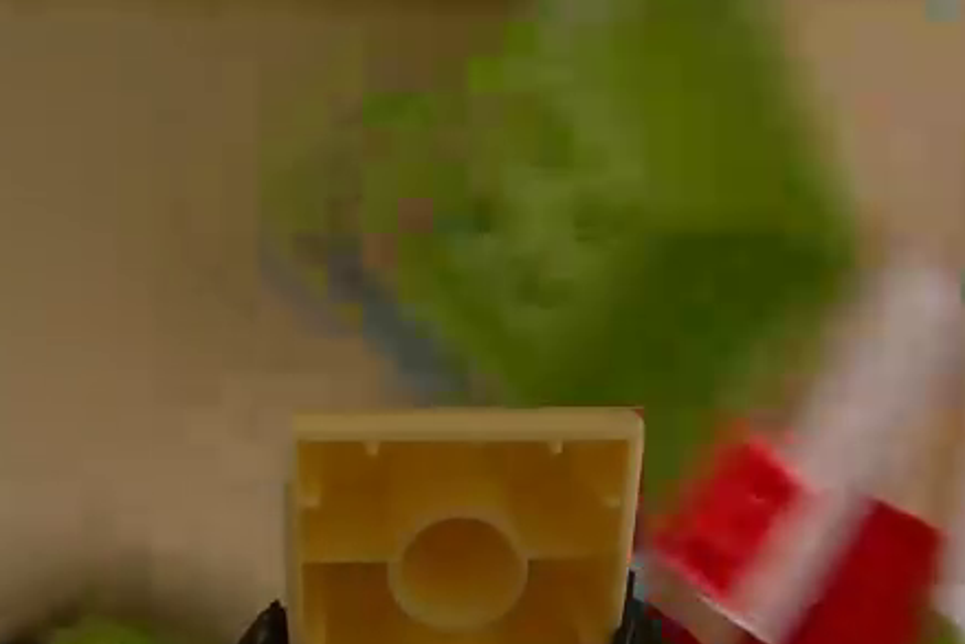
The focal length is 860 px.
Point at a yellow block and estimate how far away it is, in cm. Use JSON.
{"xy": [453, 627], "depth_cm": 7.9}
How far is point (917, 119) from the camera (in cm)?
19.0
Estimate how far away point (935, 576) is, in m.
0.213
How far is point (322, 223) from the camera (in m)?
0.140
